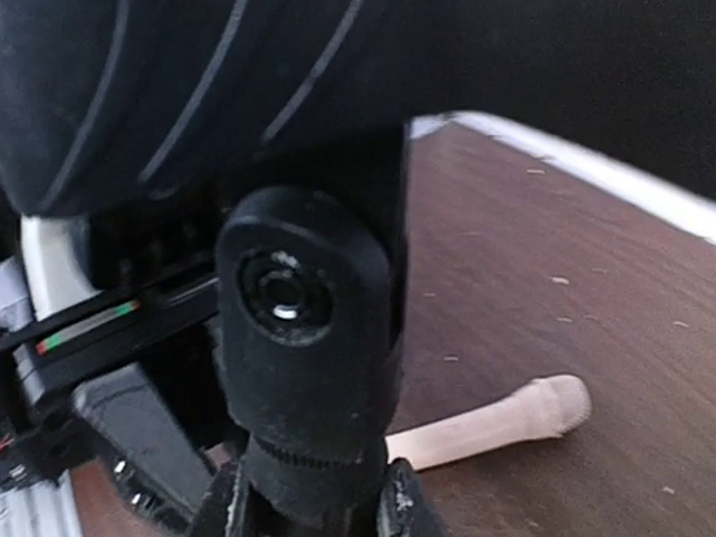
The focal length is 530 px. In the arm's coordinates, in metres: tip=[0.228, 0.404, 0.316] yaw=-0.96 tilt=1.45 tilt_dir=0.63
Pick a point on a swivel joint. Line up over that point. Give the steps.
Swivel joint: pixel (298, 297)
Going straight down, the gripper lands: below the picture
Gap right in the picture: about 0.011 m
Gap up in the picture: about -0.011 m, after correcting for the viewing angle (in raw pixels, the point is above the landing spot)
Picture right, in the arm's axes = (cos(yaw), sin(yaw)) = (cos(-0.96), sin(-0.96)) = (0.574, -0.819)
Picture up, in the arm's axes = (-sin(yaw), cos(yaw)) = (0.819, 0.574)
Move = gap right * picture right + gap up * picture up = 0.011 * (0.574, -0.819) + (-0.011) * (0.819, 0.574) = (-0.003, -0.015) m
Target = tip + move = (0.228, 0.404) + (-0.003, -0.015) = (0.225, 0.389) m
Distance to move = sqrt((-0.003)^2 + (-0.015)^2) = 0.015 m
Lined up already (within 0.02 m)? 0.015 < 0.02, so yes
